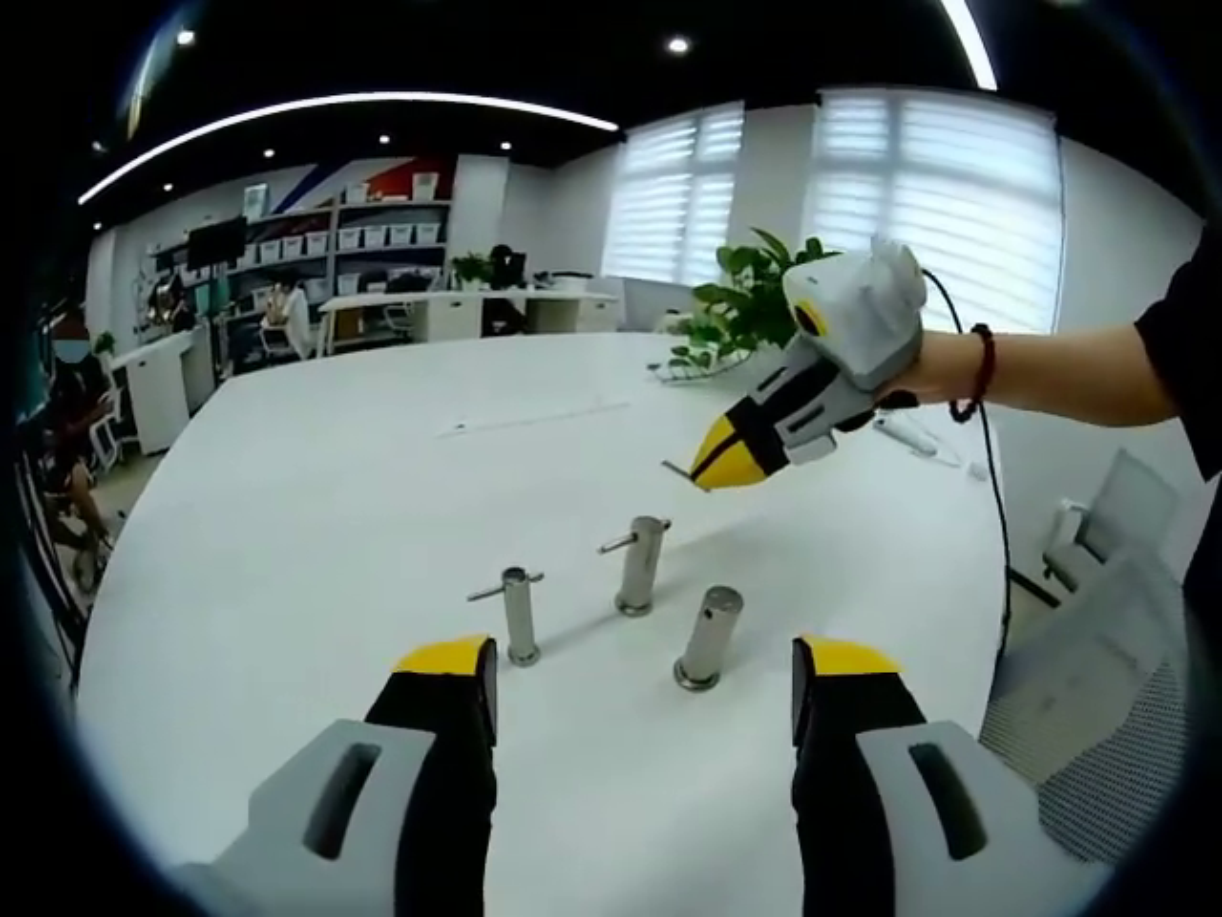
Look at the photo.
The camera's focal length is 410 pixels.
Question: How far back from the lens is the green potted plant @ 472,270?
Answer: 288 centimeters

